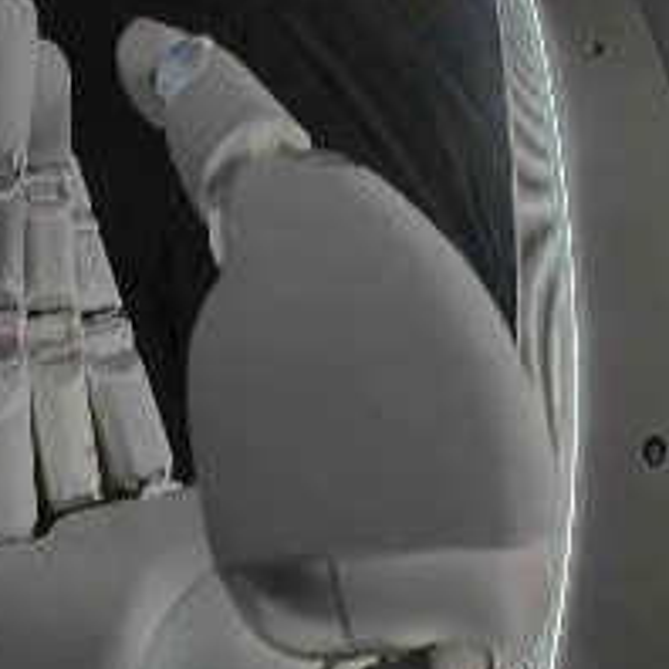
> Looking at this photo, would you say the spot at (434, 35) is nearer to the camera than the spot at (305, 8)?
No
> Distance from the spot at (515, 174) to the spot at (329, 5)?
Straight line: 1.40 metres.
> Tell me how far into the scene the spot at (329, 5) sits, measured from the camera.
Maybe 1.15 metres.
